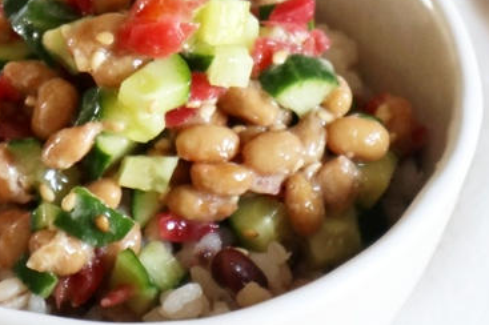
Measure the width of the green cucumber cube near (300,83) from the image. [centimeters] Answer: 1.3 cm.
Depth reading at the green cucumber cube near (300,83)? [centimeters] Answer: 29.5 cm.
